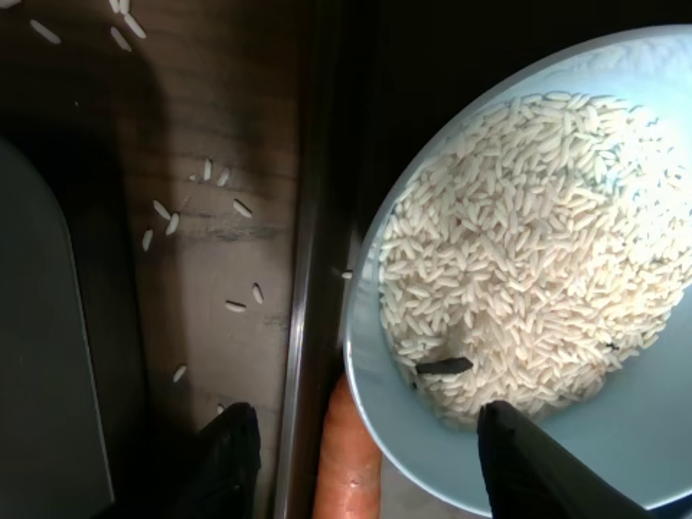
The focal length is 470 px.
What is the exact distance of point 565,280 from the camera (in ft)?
0.426

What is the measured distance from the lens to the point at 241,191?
0.442 ft

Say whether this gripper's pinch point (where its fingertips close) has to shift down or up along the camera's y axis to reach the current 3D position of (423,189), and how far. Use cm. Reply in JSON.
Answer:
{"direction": "up", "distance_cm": 5.2}

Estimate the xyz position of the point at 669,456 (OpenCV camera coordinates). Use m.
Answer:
(0.090, 0.055, 0.124)

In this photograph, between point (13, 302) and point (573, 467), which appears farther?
point (13, 302)

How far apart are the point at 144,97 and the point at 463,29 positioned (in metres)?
0.085

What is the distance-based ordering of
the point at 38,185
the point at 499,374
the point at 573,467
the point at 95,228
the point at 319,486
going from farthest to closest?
the point at 319,486
the point at 499,374
the point at 95,228
the point at 38,185
the point at 573,467

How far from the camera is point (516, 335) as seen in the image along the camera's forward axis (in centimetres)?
13.1

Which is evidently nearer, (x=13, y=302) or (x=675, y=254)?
(x=13, y=302)

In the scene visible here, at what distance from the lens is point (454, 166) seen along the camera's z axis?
120 mm

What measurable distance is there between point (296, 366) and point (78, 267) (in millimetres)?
79

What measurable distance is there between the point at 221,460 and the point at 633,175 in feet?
0.396

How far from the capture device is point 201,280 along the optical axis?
0.146m

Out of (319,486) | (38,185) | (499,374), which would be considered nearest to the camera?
(38,185)

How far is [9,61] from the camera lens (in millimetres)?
120

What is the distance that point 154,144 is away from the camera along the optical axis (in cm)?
12.9

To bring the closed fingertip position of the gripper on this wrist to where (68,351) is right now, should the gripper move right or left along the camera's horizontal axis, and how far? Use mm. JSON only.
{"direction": "left", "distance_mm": 64}

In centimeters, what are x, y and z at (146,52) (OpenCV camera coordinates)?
(-5.0, -5.2, 12.0)

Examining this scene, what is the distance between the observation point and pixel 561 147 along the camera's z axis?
0.388 feet

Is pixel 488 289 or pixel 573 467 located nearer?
pixel 573 467

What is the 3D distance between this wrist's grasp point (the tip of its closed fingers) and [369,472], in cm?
6.6

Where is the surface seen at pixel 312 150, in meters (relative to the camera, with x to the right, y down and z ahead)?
(-0.009, -0.030, 0.131)

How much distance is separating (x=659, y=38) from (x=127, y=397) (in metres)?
0.151

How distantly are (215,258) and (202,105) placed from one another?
1.73 inches

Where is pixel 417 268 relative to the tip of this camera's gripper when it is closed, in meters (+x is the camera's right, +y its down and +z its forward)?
(0.015, -0.031, 0.029)

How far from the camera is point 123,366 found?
13.1 cm
